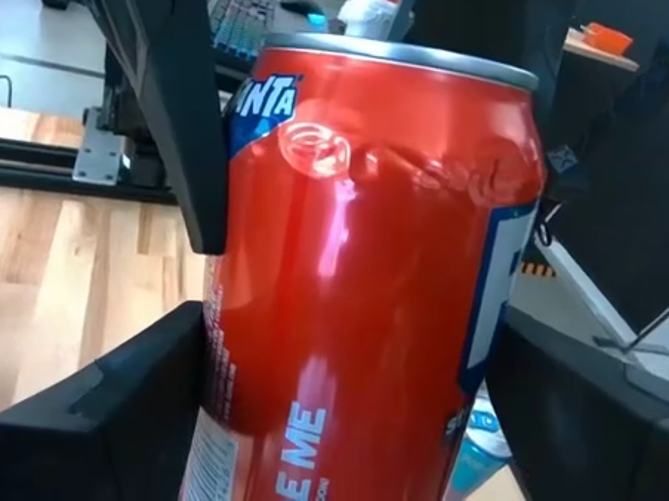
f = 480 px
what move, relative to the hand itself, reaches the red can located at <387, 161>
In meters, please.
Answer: 0.003 m right, 0.042 m up, 0.027 m back.
